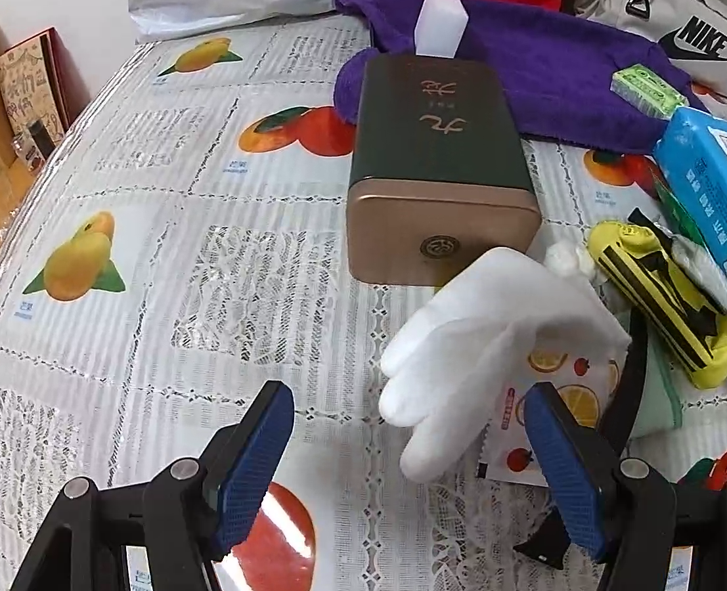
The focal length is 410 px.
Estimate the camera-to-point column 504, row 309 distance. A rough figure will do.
143 millimetres
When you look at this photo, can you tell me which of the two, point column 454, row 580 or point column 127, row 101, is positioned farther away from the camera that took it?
point column 127, row 101
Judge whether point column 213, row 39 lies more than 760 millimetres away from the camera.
nope
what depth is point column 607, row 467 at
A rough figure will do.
69 millimetres
